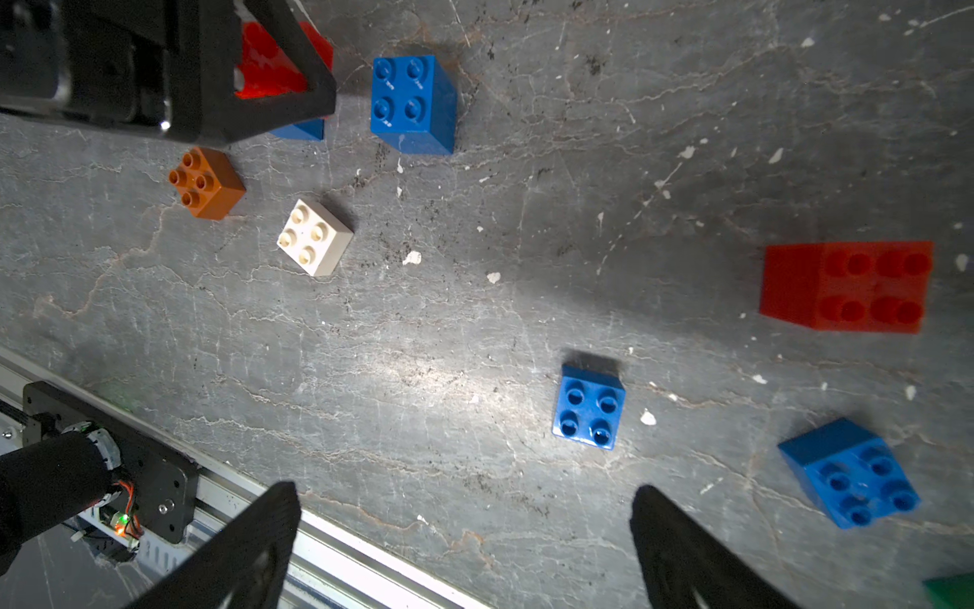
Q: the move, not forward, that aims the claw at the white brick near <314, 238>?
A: left by 9.4 centimeters, then up by 3.0 centimeters
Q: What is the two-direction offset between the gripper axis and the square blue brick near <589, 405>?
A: right by 6.0 centimeters, then down by 3.4 centimeters
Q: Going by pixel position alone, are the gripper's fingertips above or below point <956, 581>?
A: above
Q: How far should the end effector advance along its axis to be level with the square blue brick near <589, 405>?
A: ~7.4 centimeters
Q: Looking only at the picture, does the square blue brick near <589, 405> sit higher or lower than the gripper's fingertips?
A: higher
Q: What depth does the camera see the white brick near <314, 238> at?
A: ~20.3 centimeters
